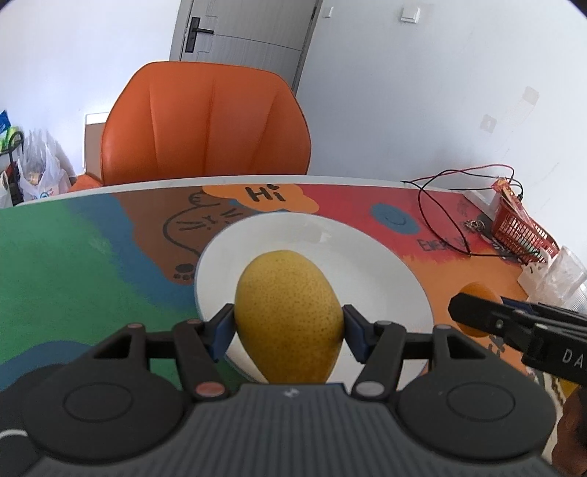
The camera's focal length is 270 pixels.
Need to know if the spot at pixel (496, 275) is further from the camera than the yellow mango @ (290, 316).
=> yes
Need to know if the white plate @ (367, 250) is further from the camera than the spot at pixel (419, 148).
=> no
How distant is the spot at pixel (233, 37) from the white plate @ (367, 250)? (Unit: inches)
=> That's roughly 65.9 in.
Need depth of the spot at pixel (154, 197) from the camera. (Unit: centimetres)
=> The camera is 32.2 cm from the spot at pixel (154, 197).
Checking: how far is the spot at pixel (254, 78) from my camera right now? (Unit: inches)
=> I'd estimate 22.3 in.
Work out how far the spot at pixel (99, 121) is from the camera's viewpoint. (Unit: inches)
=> The spot at pixel (99, 121) sits about 47.3 in away.
